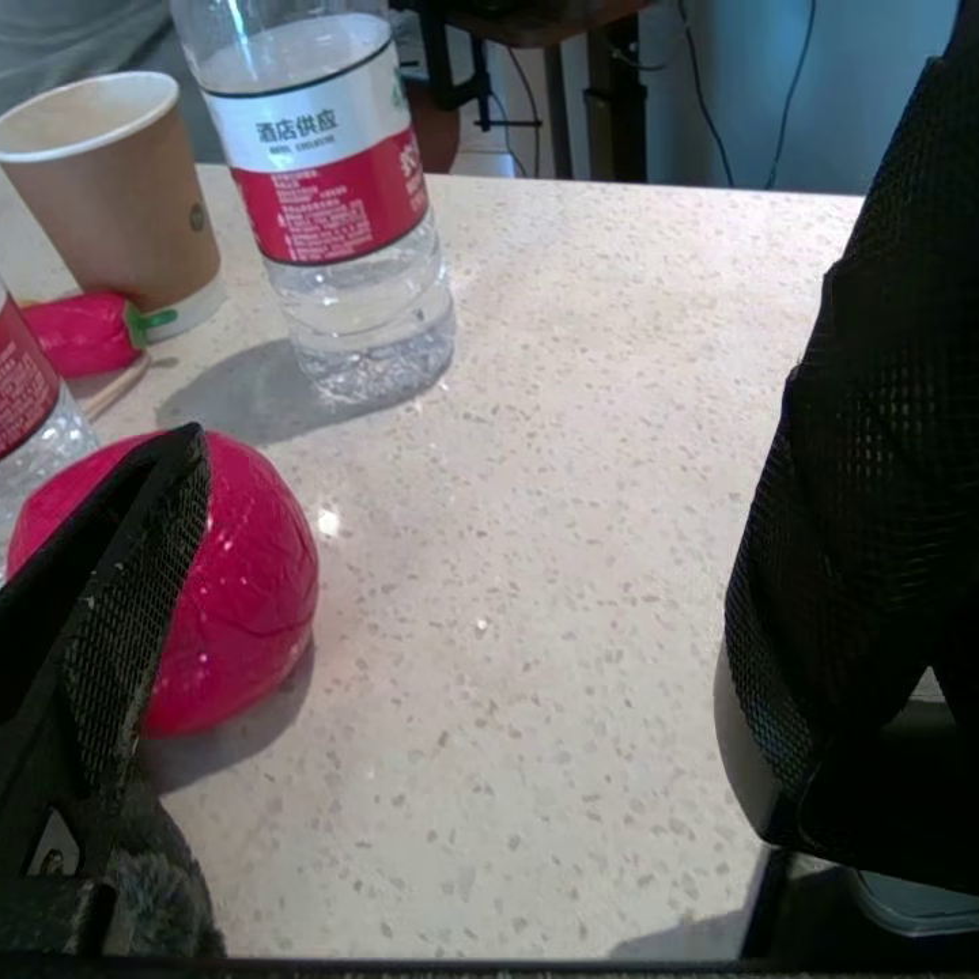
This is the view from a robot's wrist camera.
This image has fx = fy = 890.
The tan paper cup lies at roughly 0.346 m from the camera.
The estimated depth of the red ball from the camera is 0.211 m.
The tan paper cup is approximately 0.067 m in width.
